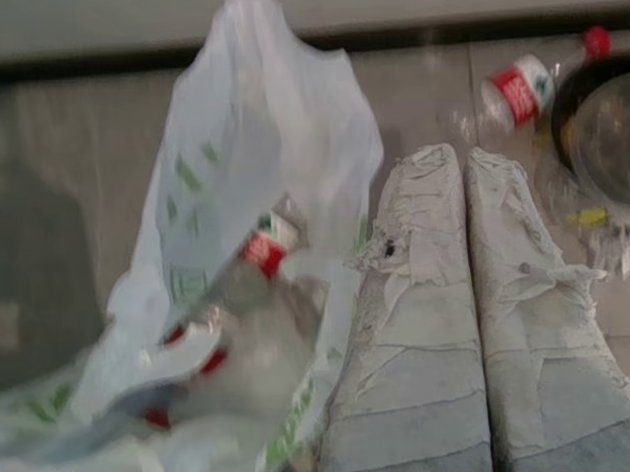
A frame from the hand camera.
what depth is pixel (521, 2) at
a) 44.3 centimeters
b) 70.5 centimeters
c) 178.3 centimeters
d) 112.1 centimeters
b
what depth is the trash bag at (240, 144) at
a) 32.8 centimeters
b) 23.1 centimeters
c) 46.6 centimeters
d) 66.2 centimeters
c
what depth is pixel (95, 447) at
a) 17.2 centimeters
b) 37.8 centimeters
b
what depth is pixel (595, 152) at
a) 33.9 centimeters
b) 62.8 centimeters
b
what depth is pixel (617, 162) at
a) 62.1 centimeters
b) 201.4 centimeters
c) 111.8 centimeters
a
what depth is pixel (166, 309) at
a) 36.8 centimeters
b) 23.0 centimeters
a
